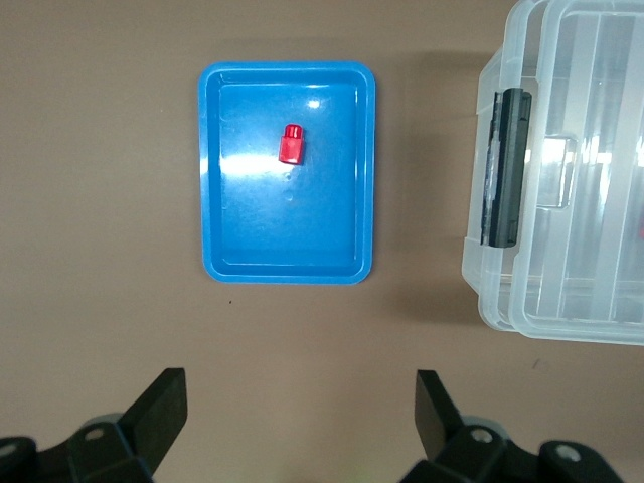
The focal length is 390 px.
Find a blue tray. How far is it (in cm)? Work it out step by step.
Pixel: (283, 223)
Endpoints: (286, 62), (286, 282)
Size in the image = 282 − 62 = 220 px
Physical size ≈ 33.0 cm
Depth = focal length × physical size / size in the image = 390 × 33.0 / 220 = 58.5 cm
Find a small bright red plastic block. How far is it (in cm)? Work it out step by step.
Pixel: (292, 143)
Endpoints: (289, 163), (293, 124)
Size in the image = √((293 − 289)² + (163 − 124)²) = 39 px
Physical size ≈ 5.9 cm
Depth = focal length × physical size / size in the image = 390 × 5.9 / 39 = 59.0 cm
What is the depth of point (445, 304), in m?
0.64
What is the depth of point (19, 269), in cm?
65.1
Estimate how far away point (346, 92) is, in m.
0.60
